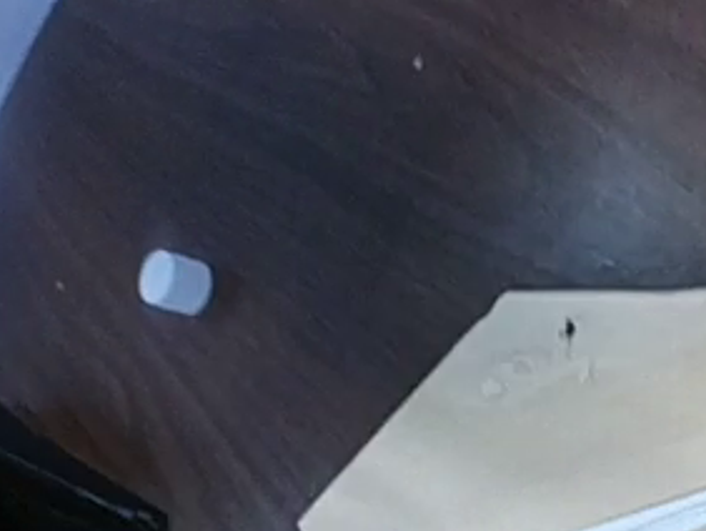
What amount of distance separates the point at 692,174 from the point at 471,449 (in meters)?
0.106

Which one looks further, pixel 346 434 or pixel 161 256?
pixel 161 256

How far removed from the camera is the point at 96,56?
1.658 feet

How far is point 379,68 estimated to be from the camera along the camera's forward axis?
13.23 inches

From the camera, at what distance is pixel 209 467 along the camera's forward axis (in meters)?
0.343

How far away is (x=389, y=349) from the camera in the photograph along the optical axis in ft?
0.971

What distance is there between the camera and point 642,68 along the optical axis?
0.851ft

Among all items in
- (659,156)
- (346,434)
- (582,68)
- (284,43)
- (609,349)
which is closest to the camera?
(609,349)

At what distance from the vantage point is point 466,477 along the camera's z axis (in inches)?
9.97

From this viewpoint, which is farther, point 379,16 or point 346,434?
point 379,16

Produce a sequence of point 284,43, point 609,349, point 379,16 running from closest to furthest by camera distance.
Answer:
point 609,349 < point 379,16 < point 284,43

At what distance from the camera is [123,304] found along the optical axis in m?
0.411

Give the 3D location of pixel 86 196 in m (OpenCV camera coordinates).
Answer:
(-0.151, -0.040, 0.465)

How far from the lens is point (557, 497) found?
23.9 cm

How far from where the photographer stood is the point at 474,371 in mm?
233

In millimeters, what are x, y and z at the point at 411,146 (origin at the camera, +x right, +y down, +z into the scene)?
(21, -44, 313)

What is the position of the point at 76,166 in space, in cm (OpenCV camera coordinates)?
(-16.3, -5.9, 48.1)

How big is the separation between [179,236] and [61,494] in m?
0.246

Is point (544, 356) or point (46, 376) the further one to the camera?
point (46, 376)

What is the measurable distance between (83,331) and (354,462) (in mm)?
213

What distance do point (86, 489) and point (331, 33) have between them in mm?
255

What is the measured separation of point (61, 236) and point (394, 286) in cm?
25.2

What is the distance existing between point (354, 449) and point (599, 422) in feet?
0.319
